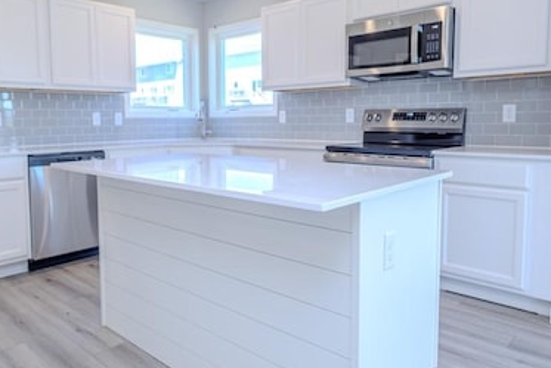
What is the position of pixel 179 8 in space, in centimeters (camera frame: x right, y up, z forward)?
(-105, 191, 462)

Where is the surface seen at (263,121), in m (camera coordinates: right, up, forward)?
(-0.14, 0.65, 4.58)

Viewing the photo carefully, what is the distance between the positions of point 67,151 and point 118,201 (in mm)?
1328

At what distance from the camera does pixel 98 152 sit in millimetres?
3401

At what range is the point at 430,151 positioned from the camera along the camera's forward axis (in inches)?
115

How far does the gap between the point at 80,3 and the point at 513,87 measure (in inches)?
130

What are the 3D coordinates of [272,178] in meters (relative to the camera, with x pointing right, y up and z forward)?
(-0.02, 0.02, 1.60)

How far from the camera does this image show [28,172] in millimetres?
3044

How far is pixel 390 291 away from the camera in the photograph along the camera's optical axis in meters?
1.53

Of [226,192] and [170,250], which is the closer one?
[226,192]

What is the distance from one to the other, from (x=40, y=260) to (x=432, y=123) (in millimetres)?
3093

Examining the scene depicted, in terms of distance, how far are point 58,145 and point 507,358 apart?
3378mm

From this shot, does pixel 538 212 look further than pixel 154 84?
No

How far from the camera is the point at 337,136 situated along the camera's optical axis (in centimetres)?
403

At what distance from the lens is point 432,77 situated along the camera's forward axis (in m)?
3.38

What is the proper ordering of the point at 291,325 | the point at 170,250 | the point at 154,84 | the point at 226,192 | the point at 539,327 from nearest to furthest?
the point at 226,192 → the point at 291,325 → the point at 170,250 → the point at 539,327 → the point at 154,84

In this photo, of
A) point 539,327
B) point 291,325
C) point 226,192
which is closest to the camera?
point 226,192

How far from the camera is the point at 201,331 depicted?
73.5 inches

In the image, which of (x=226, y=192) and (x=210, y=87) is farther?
(x=210, y=87)

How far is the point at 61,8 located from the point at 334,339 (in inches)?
129

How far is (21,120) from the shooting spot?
346 cm

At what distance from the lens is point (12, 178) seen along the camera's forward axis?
9.74 feet

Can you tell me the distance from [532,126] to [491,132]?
241 millimetres
